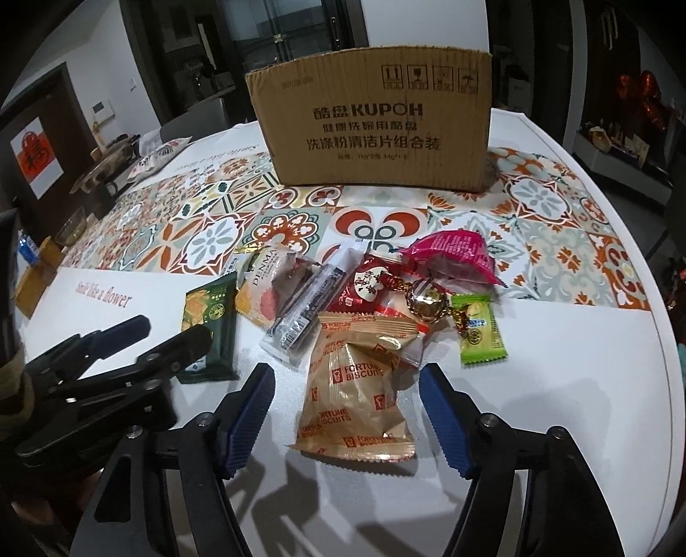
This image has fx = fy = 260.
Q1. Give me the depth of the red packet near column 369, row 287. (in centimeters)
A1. ~16.7cm.

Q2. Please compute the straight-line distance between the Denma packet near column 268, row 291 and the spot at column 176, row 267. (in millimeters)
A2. ~162mm.

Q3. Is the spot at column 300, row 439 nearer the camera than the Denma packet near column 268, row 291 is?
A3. Yes.

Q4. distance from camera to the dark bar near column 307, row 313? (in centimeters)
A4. ~16.9cm.

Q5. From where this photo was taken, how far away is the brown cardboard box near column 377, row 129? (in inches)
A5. ~8.3in.

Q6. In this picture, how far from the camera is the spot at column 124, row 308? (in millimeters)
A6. ~235mm.

